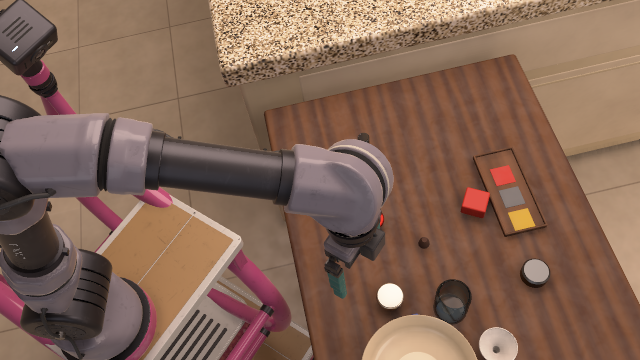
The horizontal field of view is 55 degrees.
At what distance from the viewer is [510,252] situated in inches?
54.31

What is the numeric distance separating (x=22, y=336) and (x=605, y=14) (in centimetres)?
222.1

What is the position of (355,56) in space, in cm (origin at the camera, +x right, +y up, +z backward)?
(9.3, 32.2, -160.1)

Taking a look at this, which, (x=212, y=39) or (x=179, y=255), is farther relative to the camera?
(x=212, y=39)

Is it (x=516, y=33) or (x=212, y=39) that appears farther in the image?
(x=212, y=39)

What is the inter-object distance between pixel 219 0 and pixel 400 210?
2.476ft

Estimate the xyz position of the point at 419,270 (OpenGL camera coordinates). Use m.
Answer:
(0.223, -0.203, -1.378)

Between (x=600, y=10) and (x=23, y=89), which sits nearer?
(x=600, y=10)

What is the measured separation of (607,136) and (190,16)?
1949 millimetres

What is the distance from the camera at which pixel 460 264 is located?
137.6cm

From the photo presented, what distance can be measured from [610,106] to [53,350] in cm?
189.8

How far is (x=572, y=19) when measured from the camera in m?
1.70

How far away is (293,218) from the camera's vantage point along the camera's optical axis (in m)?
1.47

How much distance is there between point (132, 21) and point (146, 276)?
210.3 centimetres

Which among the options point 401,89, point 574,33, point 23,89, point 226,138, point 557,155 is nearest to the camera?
point 557,155

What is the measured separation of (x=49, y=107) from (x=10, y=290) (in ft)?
1.23

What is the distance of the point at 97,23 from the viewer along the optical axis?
9.930 ft

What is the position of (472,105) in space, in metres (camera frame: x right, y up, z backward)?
(0.394, 0.192, -1.586)

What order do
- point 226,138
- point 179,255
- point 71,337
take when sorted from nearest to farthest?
point 71,337, point 179,255, point 226,138

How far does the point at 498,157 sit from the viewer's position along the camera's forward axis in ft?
4.90

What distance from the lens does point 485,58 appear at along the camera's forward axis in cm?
176.8

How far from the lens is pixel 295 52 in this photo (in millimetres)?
1551

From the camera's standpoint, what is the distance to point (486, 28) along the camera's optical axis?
161.7 centimetres
